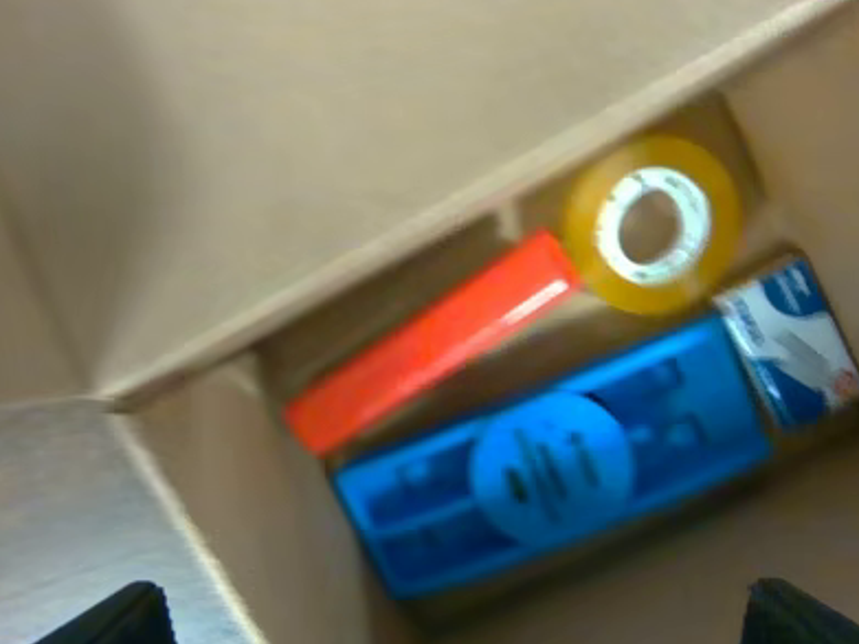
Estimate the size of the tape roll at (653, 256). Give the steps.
Physical size ≈ 5.6 cm
Opposite edges: (575, 267), (734, 187)
Size in pixels = sqrt((734 - 575)^2 + (267 - 187)^2) = 178 px
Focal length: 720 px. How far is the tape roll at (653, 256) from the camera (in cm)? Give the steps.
Depth = focal length * physical size / size in pixels = 720 * 5.6 / 178 = 22.7 cm
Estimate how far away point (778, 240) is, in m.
0.24
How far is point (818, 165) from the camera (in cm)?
19.5
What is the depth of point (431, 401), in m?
0.26
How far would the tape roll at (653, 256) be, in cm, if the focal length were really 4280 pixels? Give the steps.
Depth = focal length * physical size / size in pixels = 4280 * 5.6 / 178 = 134.7 cm
